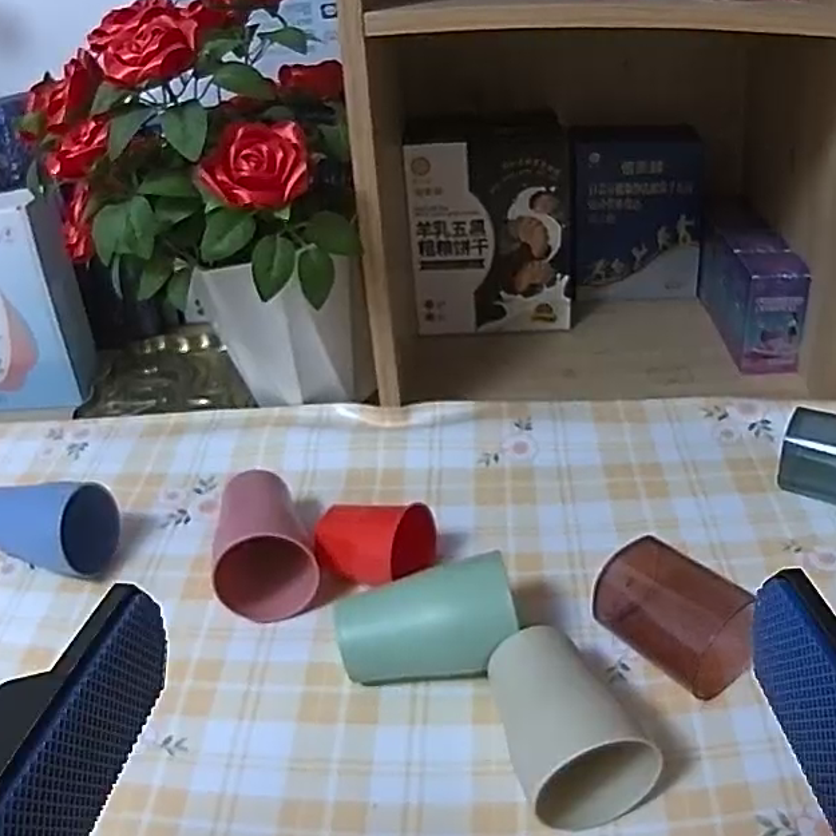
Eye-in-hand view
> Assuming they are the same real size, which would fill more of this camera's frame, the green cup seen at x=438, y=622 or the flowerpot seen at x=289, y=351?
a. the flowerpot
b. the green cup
b
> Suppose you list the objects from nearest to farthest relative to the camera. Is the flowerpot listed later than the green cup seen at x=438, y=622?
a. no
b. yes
b
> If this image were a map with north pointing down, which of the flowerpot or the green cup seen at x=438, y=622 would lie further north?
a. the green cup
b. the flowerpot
a
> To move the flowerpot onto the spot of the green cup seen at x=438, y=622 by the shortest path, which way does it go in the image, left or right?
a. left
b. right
b
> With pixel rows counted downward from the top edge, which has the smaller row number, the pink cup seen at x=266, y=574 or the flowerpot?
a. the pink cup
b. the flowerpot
b
